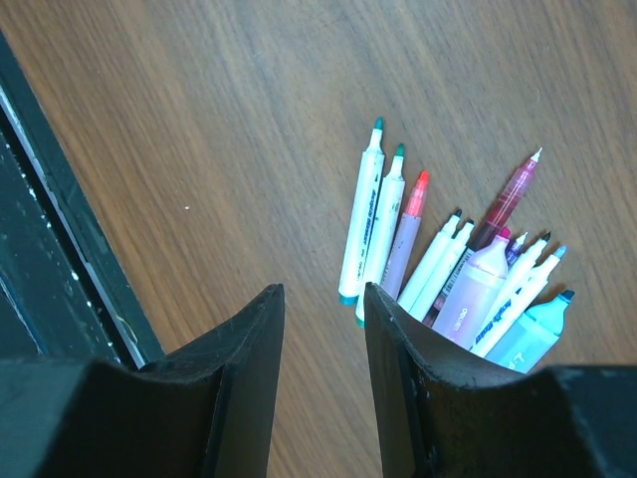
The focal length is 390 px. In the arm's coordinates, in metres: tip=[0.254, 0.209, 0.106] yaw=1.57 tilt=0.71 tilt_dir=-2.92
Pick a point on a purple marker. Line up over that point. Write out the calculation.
Purple marker: at (410, 221)
Going straight down, the gripper lands at: (351, 247)
Error right in the picture ≈ 0.034 m
Error up in the picture ≈ 0.017 m
Picture right, in the arm's axes = (cos(yaw), sin(yaw)) = (cos(1.57), sin(1.57)) = (0.001, 1.000)
Picture up, in the arm's axes = (-sin(yaw), cos(yaw)) = (-1.000, 0.001)
Move = error right · picture right + error up · picture up = 0.034 · (0.001, 1.000) + 0.017 · (-1.000, 0.001) = (-0.017, 0.034) m
New position = tip + move = (0.254, 0.209) + (-0.017, 0.034) = (0.237, 0.243) m
Length of the move = √((-0.017)² + 0.034²) = 0.038 m
Lined up to begin with (within 0.02 m)? 0.038 ≥ 0.02, so no
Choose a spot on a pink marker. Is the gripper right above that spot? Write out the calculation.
Pink marker: at (479, 284)
Going straight down, the gripper lands at: (351, 247)
Error right in the picture ≈ 0.071 m
Error up in the picture ≈ -0.014 m
Picture right, in the arm's axes = (cos(yaw), sin(yaw)) = (cos(1.57), sin(1.57)) = (0.001, 1.000)
Picture up, in the arm's axes = (-sin(yaw), cos(yaw)) = (-1.000, 0.001)
Move = error right · picture right + error up · picture up = 0.071 · (0.001, 1.000) + (-0.014) · (-1.000, 0.001) = (0.014, 0.071) m
New position = tip + move = (0.254, 0.209) + (0.014, 0.071) = (0.268, 0.280) m
Length of the move = √(0.014² + 0.071²) = 0.072 m
Lined up (within 0.02 m)? 0.072 ≥ 0.02, so no
